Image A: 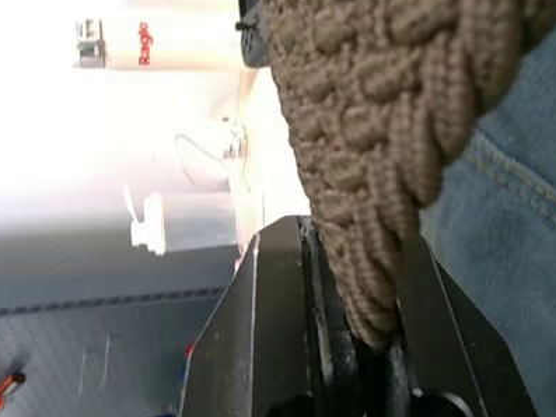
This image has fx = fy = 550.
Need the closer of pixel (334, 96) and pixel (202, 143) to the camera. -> pixel (334, 96)
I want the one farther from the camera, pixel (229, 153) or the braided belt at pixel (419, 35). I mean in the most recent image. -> pixel (229, 153)
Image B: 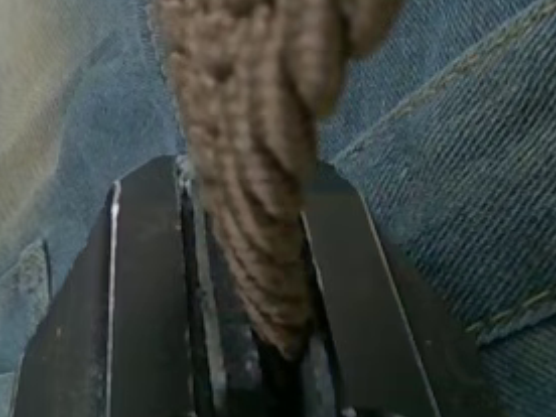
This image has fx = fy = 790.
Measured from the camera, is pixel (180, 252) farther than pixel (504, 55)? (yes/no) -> no
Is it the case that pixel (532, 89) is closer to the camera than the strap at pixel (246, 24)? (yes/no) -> no
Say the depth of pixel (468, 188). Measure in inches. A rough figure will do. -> 4 in
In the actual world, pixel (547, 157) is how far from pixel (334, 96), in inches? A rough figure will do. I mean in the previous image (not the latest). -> 6 in
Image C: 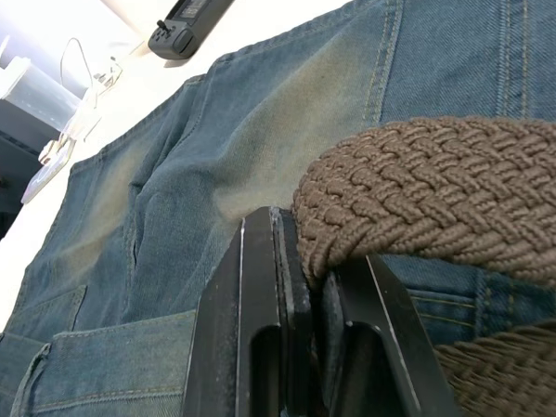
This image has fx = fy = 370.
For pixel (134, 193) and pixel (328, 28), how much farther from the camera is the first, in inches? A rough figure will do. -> 3 in
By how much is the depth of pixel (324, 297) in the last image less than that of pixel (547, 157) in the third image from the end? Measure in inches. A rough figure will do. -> 5 in
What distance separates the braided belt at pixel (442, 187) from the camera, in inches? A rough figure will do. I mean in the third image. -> 2 in
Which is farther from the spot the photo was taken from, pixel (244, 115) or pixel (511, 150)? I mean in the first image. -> pixel (244, 115)
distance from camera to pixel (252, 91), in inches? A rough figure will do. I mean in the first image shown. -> 32 in
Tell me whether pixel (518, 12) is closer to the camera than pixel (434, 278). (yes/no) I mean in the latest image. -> no
